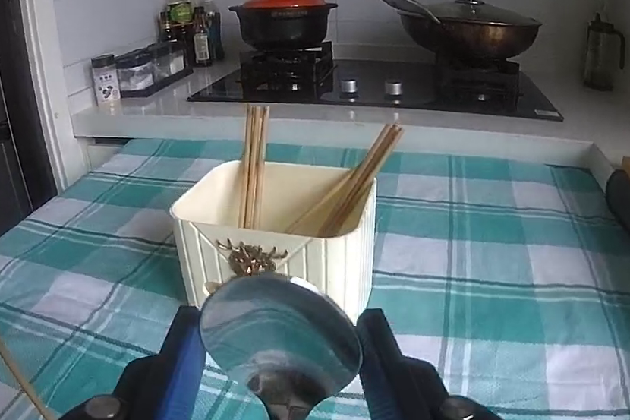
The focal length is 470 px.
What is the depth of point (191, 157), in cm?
82.7
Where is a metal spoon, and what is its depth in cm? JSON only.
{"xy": [284, 342], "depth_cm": 11.6}
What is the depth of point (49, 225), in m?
0.64
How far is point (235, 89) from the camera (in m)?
1.00
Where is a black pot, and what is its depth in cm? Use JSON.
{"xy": [271, 30], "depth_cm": 100.0}
